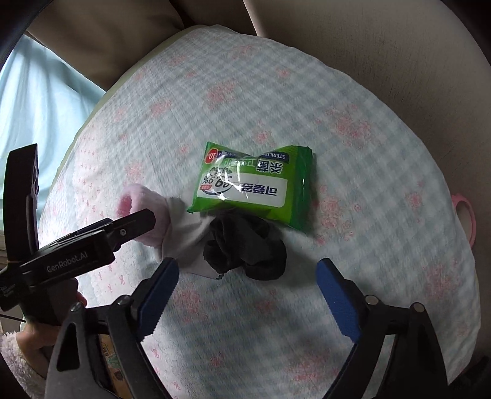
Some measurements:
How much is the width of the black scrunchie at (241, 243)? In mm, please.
around 40 mm
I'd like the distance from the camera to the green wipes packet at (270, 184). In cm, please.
around 14.5 cm
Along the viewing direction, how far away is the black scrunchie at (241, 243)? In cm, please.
around 13.3 cm
